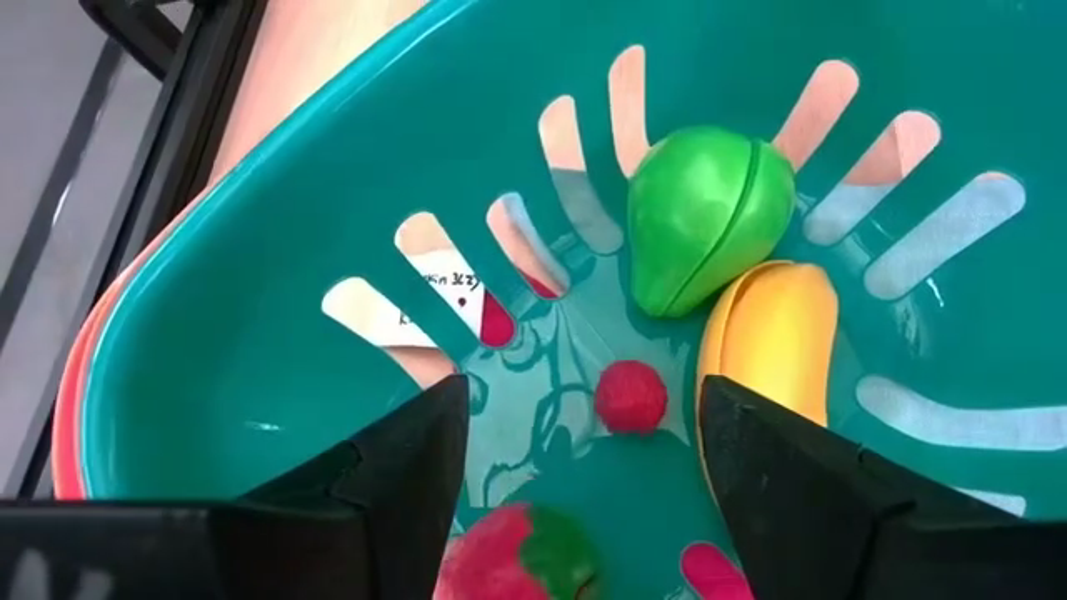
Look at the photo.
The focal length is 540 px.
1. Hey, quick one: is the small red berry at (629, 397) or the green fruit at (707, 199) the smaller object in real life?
small red berry
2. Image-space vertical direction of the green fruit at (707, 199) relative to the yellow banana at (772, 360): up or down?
up
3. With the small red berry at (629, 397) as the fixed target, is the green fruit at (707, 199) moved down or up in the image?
down
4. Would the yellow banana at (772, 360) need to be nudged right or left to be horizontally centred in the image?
left
